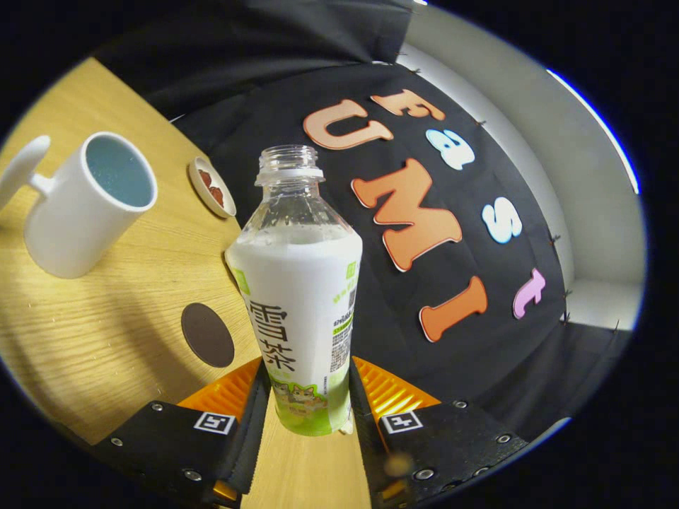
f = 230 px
Prompt: What's the distance to the uncapped plastic bottle seen at (298, 297) from the camera position (inches)? Leave out the unit.
Response: 3.1

Prompt: Which of these two is further from the camera: the black cloth wall seen at (488, 339), the dark round coaster seen at (207, 334)?
Response: black cloth wall

Prompt: Can you estimate how far the dark round coaster seen at (207, 334) is from the uncapped plastic bottle seen at (298, 297) (inches)? Leave out the unit.
Response: 9.4

Prompt: depth from camera for the point at (425, 245)
Answer in inches. Leave out the unit.
Response: 27.7

